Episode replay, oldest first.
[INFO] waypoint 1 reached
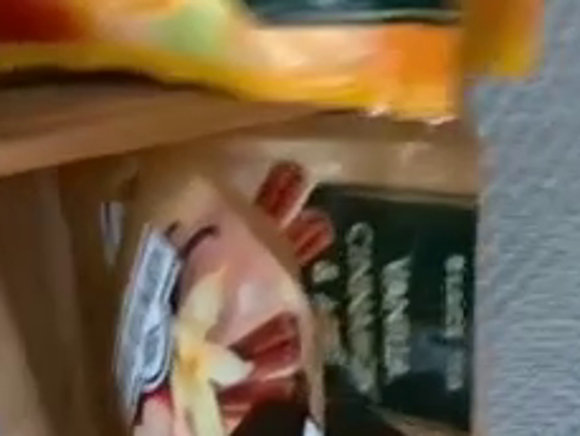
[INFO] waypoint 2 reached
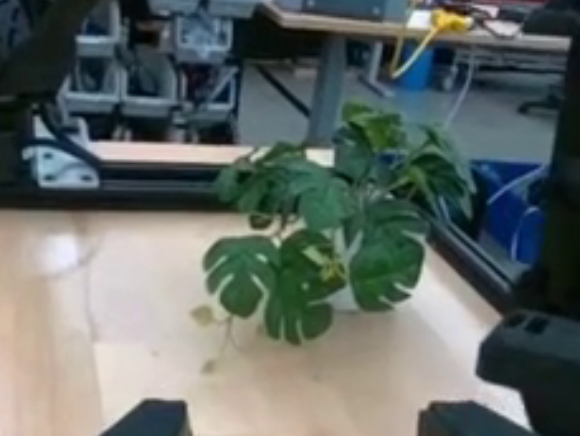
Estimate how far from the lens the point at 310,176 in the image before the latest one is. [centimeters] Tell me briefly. Looks like 11.6 cm.
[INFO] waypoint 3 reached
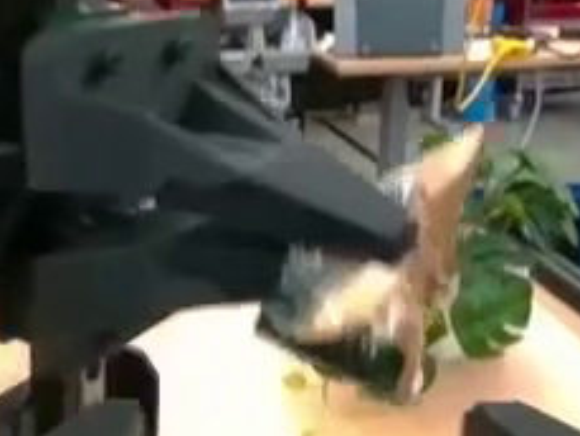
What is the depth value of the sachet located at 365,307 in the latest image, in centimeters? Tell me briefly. Its depth is about 15.6 cm.
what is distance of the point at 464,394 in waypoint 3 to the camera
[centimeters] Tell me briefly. It's 49.4 cm away.
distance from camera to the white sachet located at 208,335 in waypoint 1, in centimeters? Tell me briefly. About 11.6 cm from the camera.
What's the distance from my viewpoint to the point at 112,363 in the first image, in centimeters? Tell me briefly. About 13.4 cm.
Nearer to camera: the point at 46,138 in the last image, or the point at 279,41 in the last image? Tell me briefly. The point at 46,138 in the last image is closest.
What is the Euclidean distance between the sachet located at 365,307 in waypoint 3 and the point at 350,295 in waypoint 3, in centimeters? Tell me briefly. Just about 0.4 cm.
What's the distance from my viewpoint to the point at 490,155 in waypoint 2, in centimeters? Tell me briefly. Estimated at 357.8 cm.
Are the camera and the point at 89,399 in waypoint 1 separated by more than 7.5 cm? yes
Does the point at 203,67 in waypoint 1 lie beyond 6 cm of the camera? yes
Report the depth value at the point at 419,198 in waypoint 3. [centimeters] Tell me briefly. Its depth is about 17.0 cm.
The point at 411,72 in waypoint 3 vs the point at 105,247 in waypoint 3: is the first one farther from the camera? yes
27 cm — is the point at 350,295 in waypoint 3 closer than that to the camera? yes
